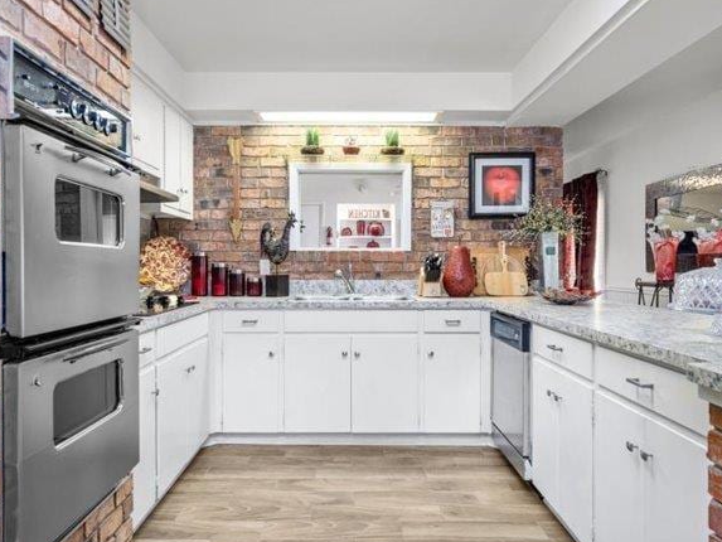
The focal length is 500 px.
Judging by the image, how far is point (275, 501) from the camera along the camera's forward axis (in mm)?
2352

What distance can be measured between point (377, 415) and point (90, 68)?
2378 mm

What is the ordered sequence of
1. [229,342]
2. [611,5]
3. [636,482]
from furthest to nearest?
[229,342] → [611,5] → [636,482]

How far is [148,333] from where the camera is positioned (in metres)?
2.05

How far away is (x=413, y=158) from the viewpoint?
3.69m

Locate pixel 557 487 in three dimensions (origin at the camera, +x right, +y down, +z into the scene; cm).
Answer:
(82, 90, 211)

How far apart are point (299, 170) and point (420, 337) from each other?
151 cm

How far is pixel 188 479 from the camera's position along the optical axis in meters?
2.57

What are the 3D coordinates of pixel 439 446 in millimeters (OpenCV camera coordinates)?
(483, 1090, 3108)

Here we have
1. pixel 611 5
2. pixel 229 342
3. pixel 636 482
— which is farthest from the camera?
pixel 229 342

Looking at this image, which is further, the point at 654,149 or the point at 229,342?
the point at 654,149

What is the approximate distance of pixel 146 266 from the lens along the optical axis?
255cm

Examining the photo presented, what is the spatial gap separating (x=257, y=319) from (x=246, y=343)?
16 centimetres

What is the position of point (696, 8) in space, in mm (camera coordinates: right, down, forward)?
(1341, -1052, 2044)

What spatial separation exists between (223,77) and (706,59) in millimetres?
3362

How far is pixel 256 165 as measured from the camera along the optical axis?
366 cm

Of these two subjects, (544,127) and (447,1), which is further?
(544,127)

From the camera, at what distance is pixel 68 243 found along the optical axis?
116 cm

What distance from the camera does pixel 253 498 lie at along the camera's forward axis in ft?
7.80

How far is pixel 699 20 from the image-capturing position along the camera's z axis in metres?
2.15

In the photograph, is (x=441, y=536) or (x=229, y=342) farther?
(x=229, y=342)

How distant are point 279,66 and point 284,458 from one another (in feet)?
8.12

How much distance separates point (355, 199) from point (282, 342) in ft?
4.04
